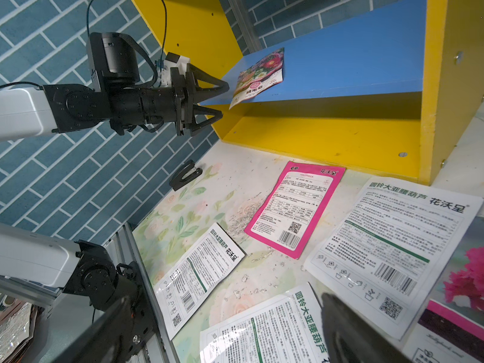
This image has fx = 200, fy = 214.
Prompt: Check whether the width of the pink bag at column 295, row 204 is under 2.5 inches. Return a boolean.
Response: False

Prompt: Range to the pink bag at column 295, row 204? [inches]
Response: 14.1 inches.

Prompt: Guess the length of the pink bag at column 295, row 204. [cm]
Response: 17.0 centimetres.

